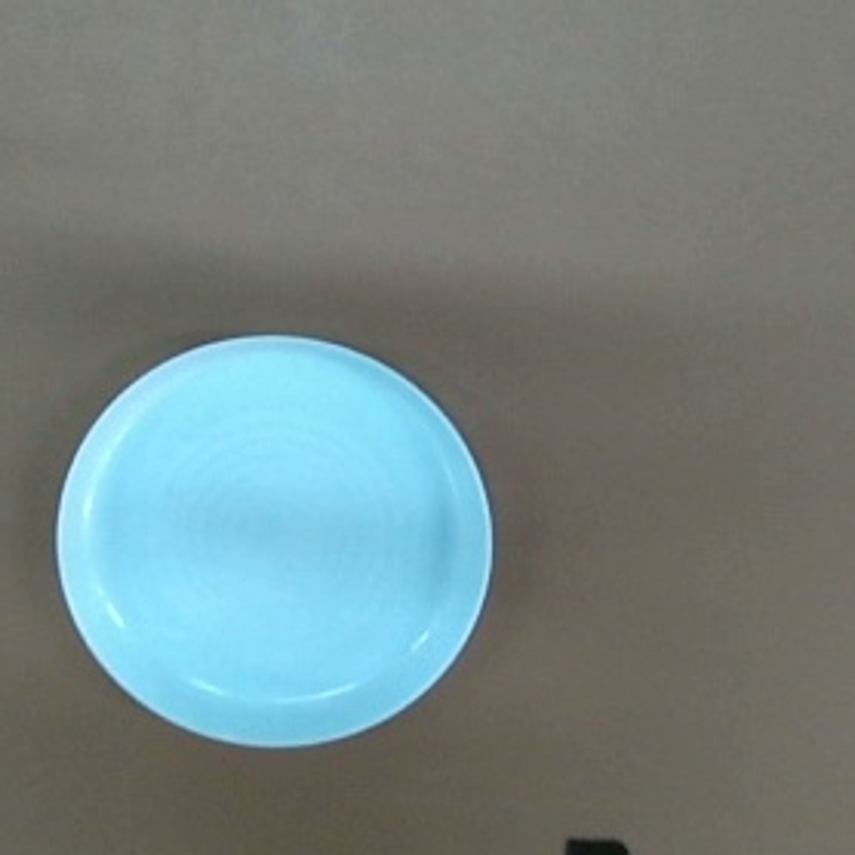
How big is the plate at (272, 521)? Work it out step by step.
Actual size ≈ 18.2 cm
Edge pixels: (59, 541), (490, 541)
Size in the image = 490 − 59 = 431 px
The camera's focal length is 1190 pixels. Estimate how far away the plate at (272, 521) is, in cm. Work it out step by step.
Depth = focal length × actual size / size in the image = 1190 × 18.2 / 431 = 50.3 cm
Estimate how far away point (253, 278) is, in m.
0.500
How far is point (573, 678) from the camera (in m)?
0.539
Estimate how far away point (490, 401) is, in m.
0.510
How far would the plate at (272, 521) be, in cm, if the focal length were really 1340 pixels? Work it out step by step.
Depth = focal length × actual size / size in the image = 1340 × 18.2 / 431 = 56.6 cm
